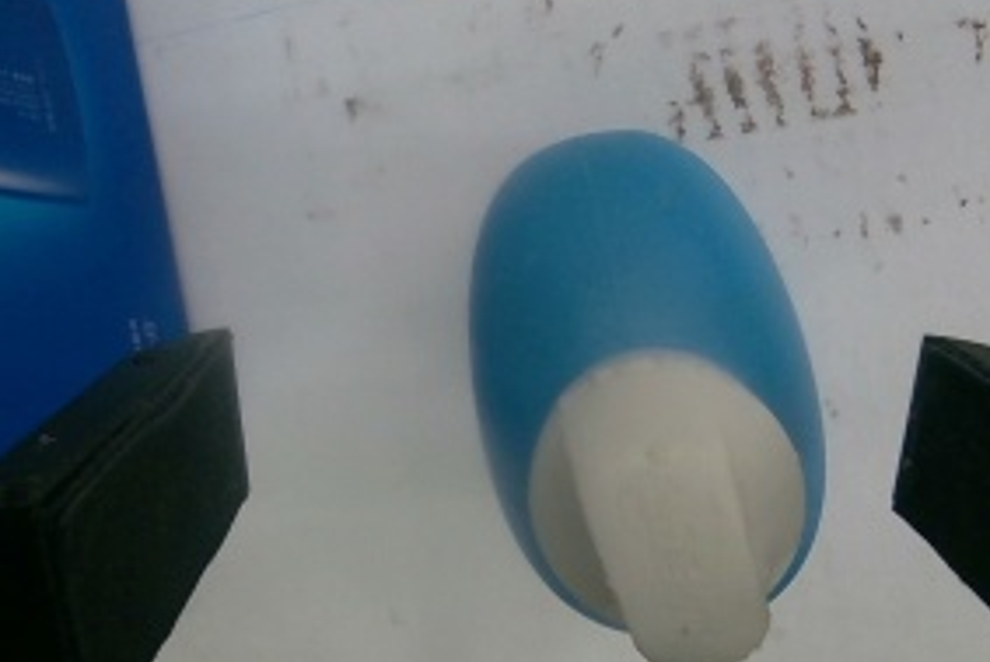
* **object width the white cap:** 3.2 centimeters
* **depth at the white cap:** 8.2 centimeters
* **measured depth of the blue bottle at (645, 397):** 9.0 centimeters
